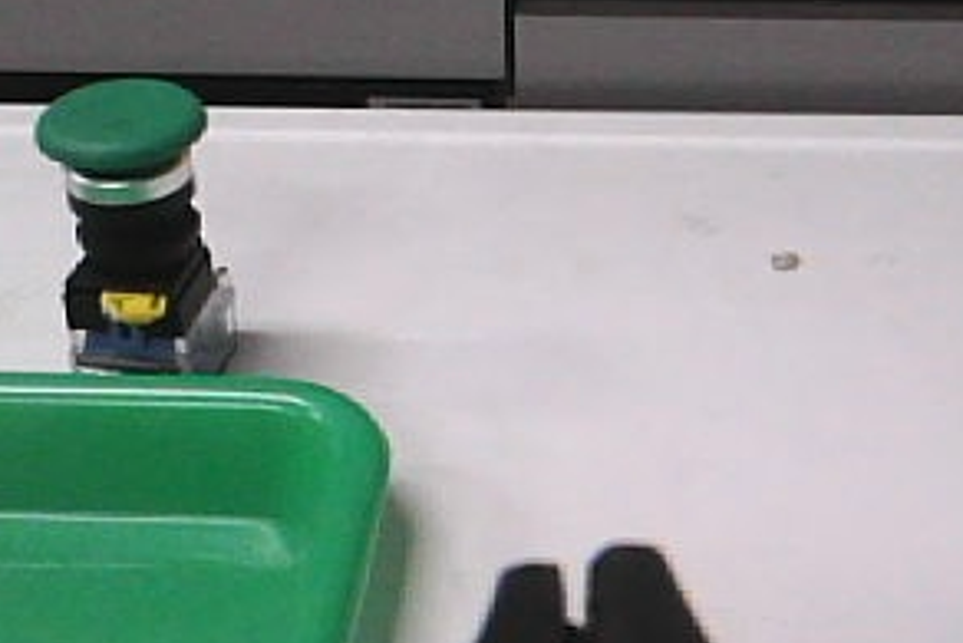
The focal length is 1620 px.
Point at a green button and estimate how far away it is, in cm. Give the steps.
Location: (110, 126)
Opposite edges: (37, 128), (202, 128)
Apparent size = 202 − 37 = 165 px
Physical size ≈ 3.7 cm
Depth = focal length × physical size ÷ apparent size = 1620 × 3.7 ÷ 165 = 36.3 cm
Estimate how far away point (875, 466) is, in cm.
38.8
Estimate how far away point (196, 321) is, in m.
0.393
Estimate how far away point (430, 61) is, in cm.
54.9
